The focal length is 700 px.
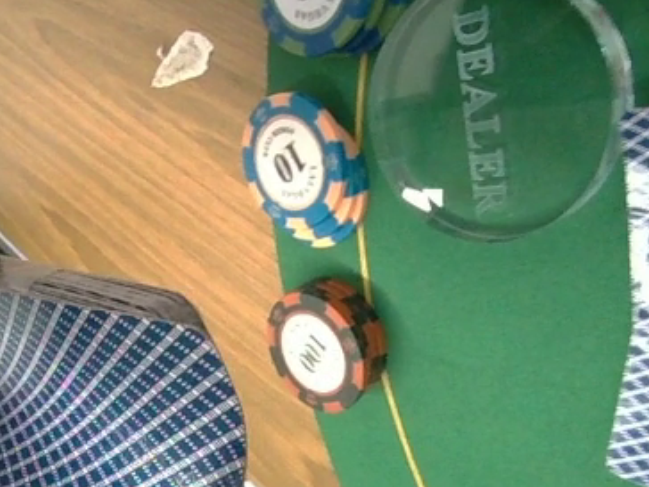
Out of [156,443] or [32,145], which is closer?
[156,443]

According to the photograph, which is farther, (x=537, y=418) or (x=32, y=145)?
(x=32, y=145)

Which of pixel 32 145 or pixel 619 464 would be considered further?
pixel 32 145

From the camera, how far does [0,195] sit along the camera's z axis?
1.244 feet

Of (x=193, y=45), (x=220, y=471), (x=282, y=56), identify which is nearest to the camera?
(x=220, y=471)

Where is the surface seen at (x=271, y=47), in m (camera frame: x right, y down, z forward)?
(-0.016, -0.058, 0.214)

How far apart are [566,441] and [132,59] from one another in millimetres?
198

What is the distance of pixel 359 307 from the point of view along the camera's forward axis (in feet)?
0.694

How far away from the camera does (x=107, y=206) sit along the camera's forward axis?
304 millimetres

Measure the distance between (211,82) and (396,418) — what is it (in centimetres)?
12.6

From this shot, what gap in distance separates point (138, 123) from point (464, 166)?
14.8 cm

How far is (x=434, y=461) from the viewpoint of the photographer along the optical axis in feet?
0.698

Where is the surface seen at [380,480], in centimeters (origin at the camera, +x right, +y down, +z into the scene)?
(1.9, 7.9, 23.1)

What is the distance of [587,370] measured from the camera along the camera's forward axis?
174 millimetres

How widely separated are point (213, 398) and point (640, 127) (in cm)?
9.9

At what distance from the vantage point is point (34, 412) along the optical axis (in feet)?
0.407

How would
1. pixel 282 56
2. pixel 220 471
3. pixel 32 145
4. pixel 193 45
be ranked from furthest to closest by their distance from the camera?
pixel 32 145 > pixel 193 45 > pixel 282 56 > pixel 220 471

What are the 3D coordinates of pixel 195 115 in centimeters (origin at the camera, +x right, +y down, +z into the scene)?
(-4.6, -4.5, 24.9)

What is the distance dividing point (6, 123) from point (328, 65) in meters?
0.224

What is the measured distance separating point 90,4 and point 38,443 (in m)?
0.204

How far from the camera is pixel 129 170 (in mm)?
286

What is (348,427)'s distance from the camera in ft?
0.770

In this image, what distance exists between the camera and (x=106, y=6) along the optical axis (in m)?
0.267
